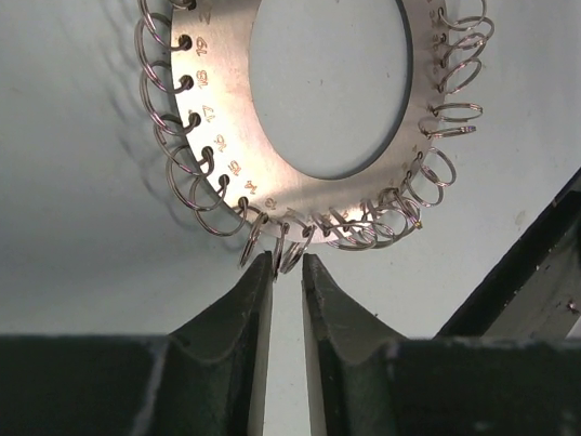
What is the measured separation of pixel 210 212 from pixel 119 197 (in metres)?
0.03

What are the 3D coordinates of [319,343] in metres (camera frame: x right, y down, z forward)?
(0.005, 0.023, 0.077)

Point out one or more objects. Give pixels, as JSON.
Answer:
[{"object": "keyring", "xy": [215, 70]}]

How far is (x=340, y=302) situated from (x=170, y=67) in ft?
0.28

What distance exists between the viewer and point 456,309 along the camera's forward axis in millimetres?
268

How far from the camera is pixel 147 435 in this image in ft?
0.11

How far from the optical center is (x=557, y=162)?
0.31 meters

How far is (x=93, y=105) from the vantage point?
0.388 ft

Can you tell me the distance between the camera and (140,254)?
0.448ft

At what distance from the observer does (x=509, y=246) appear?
0.955ft

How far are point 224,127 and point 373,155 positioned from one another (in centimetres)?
7.7

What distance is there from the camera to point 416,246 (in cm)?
22.5

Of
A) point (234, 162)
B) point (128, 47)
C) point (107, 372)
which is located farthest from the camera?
point (234, 162)

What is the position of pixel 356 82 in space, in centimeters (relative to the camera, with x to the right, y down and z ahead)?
(2.7, -5.6, 17.4)

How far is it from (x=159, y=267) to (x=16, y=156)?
0.176 feet

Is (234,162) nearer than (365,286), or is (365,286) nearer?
(234,162)

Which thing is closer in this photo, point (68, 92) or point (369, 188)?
point (68, 92)

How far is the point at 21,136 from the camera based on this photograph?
11.0 centimetres
